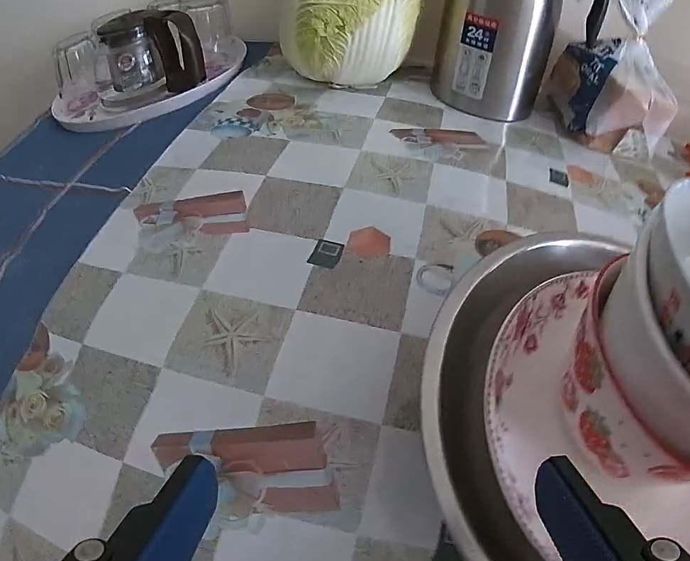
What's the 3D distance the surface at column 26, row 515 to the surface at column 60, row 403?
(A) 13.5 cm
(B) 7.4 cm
(B)
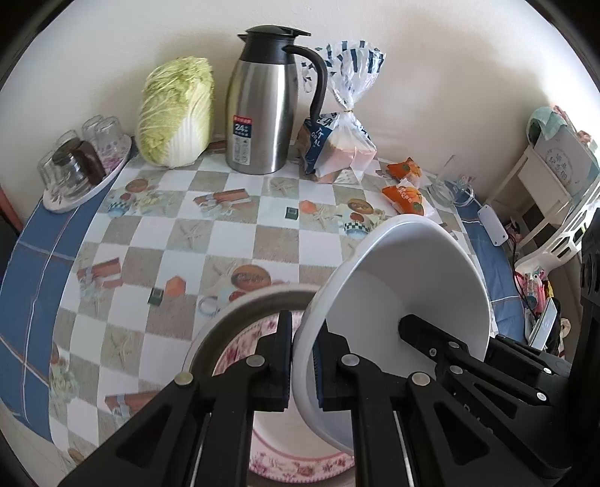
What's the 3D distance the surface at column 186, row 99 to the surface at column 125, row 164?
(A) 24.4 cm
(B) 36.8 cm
(A)
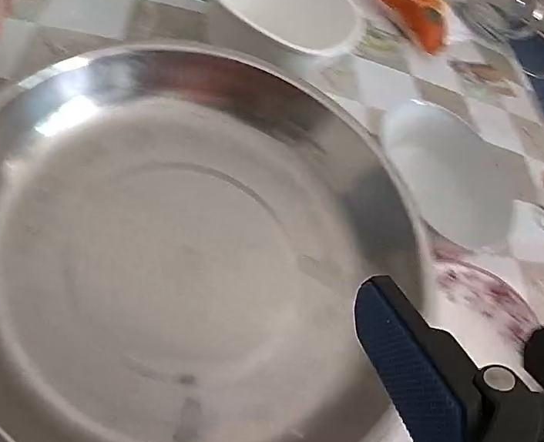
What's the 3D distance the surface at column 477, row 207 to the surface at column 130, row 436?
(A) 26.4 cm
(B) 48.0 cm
(A)
